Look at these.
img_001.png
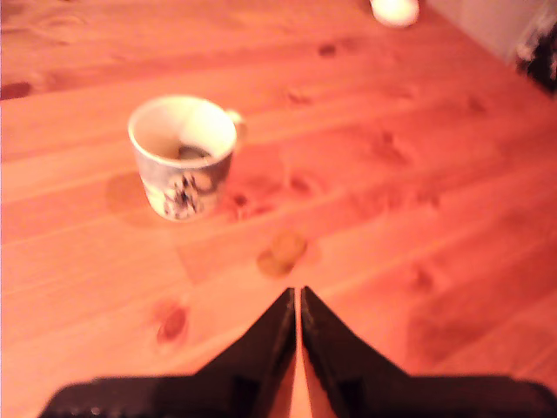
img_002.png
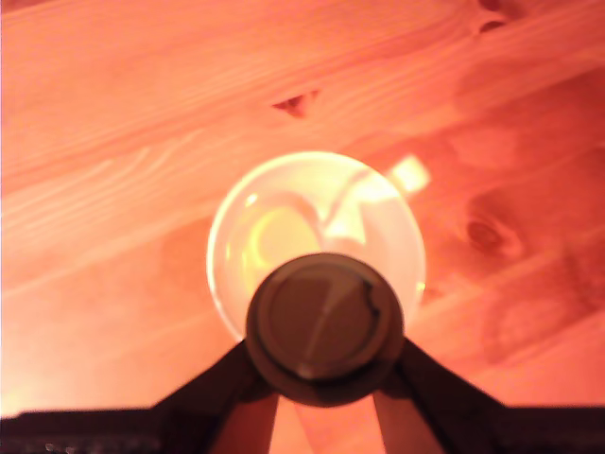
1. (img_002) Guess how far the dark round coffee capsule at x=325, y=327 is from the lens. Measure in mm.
96 millimetres
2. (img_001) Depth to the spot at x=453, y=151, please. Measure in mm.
492 millimetres
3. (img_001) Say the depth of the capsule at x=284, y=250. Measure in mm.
319 millimetres
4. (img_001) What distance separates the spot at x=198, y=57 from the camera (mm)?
523 millimetres
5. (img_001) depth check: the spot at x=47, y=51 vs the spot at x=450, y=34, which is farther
the spot at x=450, y=34
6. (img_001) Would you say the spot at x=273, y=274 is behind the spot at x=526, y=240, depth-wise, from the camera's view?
no
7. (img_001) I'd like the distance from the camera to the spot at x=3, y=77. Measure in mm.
435 millimetres
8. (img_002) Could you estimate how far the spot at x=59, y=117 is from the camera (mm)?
227 millimetres
